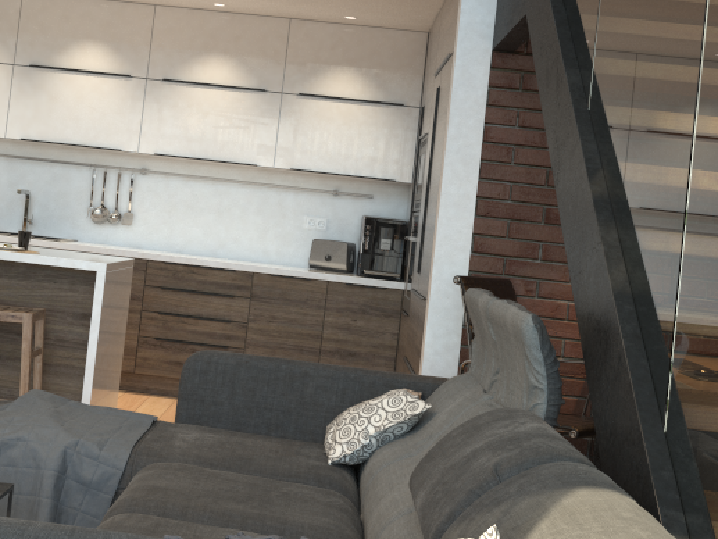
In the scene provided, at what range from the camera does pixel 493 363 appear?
3766mm

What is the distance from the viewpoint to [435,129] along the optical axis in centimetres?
631

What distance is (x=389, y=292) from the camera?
7423mm

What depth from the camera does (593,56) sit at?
3.50m

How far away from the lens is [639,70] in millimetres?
2941

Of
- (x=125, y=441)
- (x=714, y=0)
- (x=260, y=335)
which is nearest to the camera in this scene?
(x=714, y=0)

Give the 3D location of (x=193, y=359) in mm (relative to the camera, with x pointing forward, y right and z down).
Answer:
(4298, -576, 312)

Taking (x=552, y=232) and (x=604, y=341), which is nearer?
(x=604, y=341)

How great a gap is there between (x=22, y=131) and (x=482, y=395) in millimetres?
4786

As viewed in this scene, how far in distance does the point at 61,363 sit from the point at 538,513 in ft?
13.5

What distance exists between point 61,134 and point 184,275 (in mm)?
1228

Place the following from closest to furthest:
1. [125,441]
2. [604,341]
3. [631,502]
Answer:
[631,502] < [604,341] < [125,441]

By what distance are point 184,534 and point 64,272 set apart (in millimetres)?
3197

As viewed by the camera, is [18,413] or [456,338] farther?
[456,338]

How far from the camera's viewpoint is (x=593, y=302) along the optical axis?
299 cm

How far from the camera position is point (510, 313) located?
3.24m

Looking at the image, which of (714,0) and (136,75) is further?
(136,75)

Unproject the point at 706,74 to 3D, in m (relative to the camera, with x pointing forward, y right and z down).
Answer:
(2.40, 0.66, -0.37)

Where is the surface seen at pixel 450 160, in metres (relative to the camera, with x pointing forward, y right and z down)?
(5.59, 0.41, -0.49)

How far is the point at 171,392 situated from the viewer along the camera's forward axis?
745 centimetres

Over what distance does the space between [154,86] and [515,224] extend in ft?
9.73

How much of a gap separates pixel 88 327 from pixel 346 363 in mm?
2049

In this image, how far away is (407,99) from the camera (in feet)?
25.1
